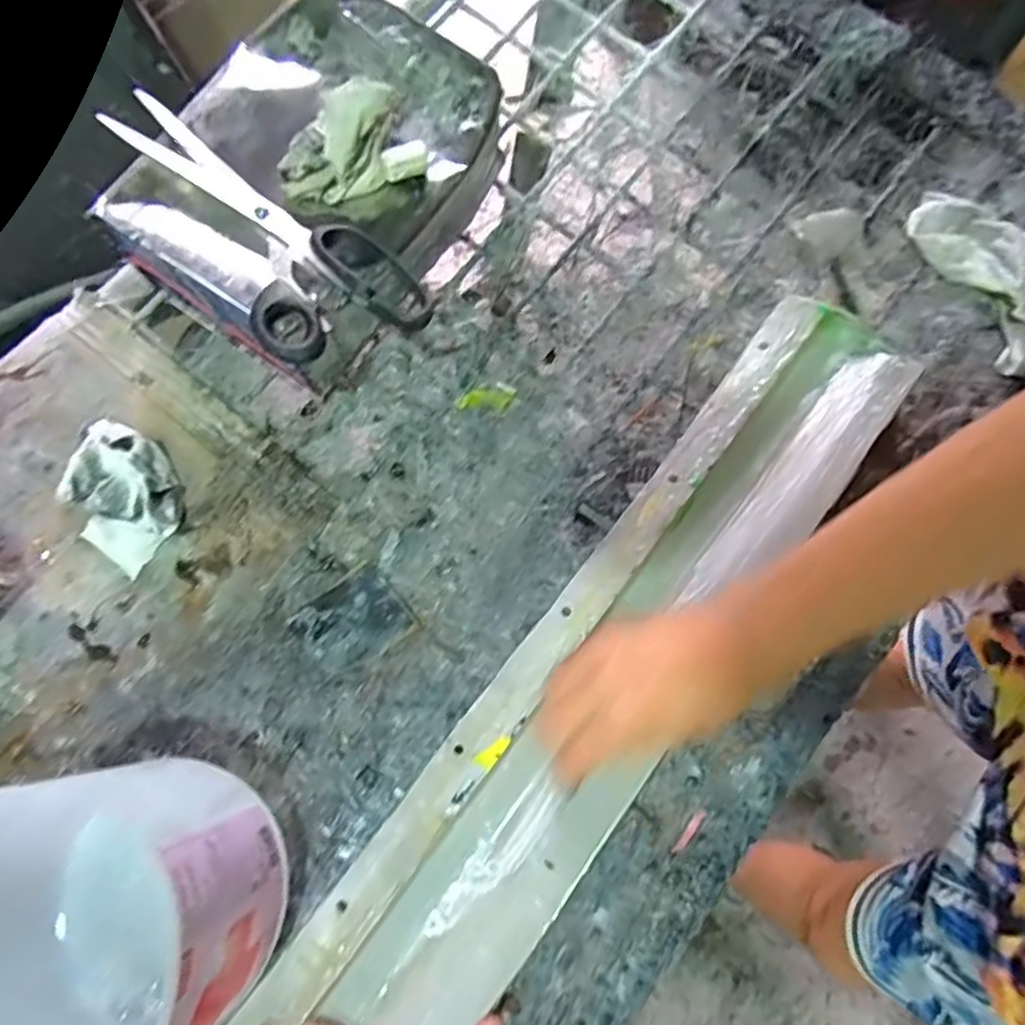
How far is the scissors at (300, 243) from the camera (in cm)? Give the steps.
Edge pixels: (132, 94), (428, 321)
True size across the view ≈ 23.0 cm
Size in pixels = √((428 - 132)² + (321 - 94)²) = 373 px
Focal length ≈ 670 px
Distance from the camera = focal length · true size / size in pixels = 670 · 23.0 / 373 = 41.3 cm
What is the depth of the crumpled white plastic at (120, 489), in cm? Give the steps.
Edge pixels: (75, 449), (174, 533)
True size across the view ≈ 8.9 cm
Size in pixels = √((174 - 75)² + (533 - 449)²) = 130 px
Distance from the camera = focal length · true size / size in pixels = 670 · 8.9 / 130 = 45.9 cm
